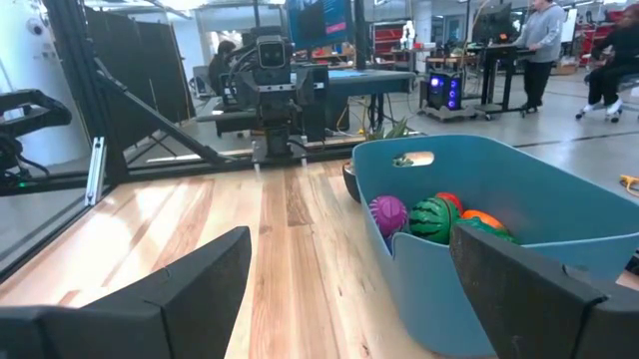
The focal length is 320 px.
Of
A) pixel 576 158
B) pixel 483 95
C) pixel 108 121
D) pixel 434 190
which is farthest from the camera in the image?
pixel 483 95

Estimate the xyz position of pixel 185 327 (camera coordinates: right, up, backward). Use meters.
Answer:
(-0.028, -0.030, -0.066)

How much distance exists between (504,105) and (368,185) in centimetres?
471.9

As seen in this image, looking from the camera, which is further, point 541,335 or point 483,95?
point 483,95

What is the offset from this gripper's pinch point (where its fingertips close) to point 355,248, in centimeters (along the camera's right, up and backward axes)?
(3.4, -6.7, -30.9)

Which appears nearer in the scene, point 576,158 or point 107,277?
point 107,277

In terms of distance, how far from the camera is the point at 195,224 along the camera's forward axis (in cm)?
50.9

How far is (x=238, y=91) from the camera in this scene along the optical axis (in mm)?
553

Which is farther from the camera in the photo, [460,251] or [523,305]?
[460,251]

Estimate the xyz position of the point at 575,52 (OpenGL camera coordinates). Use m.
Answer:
(3.564, 1.820, -4.504)

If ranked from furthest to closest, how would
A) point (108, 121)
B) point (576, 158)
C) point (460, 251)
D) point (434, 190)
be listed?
point (576, 158)
point (108, 121)
point (434, 190)
point (460, 251)

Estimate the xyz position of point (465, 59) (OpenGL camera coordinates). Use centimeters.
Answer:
(191.8, 163.0, -428.1)

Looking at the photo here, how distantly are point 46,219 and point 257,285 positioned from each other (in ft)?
1.49

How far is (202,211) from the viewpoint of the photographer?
55.4cm

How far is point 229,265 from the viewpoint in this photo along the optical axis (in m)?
0.09

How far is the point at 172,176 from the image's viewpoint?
725 mm

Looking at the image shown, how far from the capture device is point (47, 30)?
128.83 inches

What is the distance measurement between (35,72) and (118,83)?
375.2cm

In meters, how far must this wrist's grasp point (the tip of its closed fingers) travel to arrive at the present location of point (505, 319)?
0.05

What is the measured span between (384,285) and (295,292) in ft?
0.32

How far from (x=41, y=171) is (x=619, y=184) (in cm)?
322.3

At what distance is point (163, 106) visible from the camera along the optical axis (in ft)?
13.92

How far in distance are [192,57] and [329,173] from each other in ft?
15.21

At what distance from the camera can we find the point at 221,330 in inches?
3.28

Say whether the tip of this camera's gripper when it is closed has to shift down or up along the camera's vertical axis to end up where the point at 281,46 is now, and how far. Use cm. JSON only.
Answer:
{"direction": "up", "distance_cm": 25.2}

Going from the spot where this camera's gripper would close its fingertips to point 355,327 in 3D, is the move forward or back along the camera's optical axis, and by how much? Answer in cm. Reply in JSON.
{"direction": "forward", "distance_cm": 19.0}

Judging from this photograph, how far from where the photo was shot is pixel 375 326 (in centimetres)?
29.9
